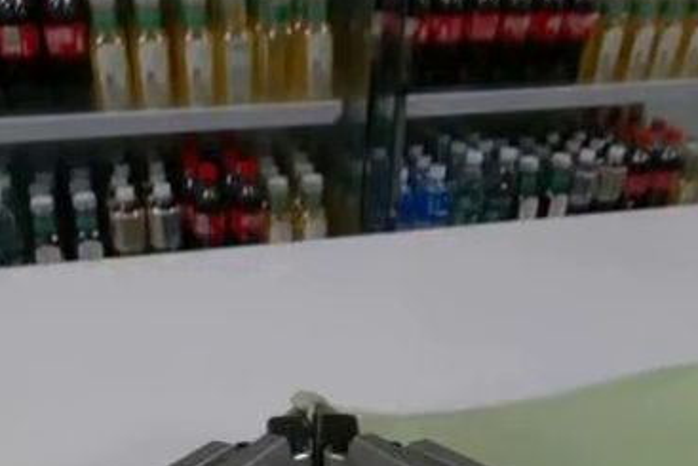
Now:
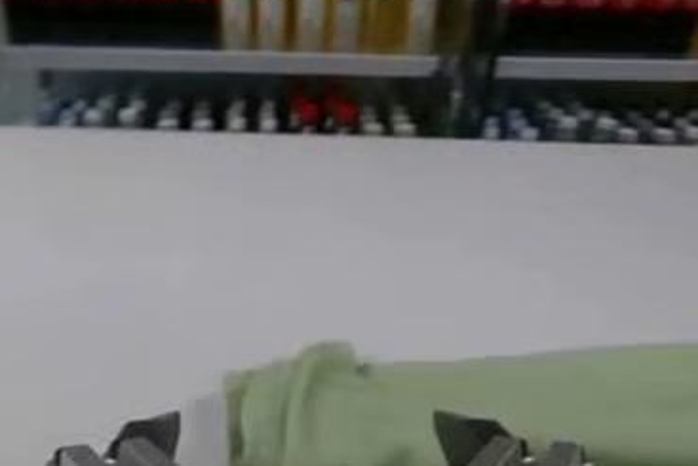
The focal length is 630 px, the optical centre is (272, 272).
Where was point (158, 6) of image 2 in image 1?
[16, 66]
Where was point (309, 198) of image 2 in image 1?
[326, 358]
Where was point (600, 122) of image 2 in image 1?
[502, 153]
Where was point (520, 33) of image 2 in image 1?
[421, 70]
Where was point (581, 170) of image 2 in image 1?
[619, 254]
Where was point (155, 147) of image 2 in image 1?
[71, 291]
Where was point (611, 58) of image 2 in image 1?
[509, 89]
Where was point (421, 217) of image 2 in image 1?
[490, 369]
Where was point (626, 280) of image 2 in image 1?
out of view
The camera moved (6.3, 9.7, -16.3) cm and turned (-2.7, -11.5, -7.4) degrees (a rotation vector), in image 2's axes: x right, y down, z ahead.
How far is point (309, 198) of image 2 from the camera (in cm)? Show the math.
In image 1: (326, 358)
Lens distortion: small
Without the rotation = (326, 358) rotated by (2.7, 11.5, 7.4) degrees = (446, 345)
Disparity in y = 345 - 198 = 147 px
Pixels from centre = 345 - 272 = 73 px
Depth = (focal length × move down - pixels from centre × move ahead) / disparity = (630 × 9.7 - 73 × (-16.3)) / 147 = (6111 - (-1189.9)) / 147 = 7300.9 / 147 = 49.7 cm
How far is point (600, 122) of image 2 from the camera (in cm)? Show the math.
In image 1: (502, 153)
Lens distortion: small
Without the rotation = (502, 153) rotated by (2.7, 11.5, 7.4) degrees = (680, 151)
Disparity in x = 680 - 600 = 80 px
Pixels from centre = 680 - 272 = 408 px
Depth = (focal length × move right - pixels from centre × move ahead) / disparity = (630 × 6.3 - 408 × (-16.3)) / 80 = (3969 - (-6650.4)) / 80 = 10619.4 / 80 = 132.7 cm
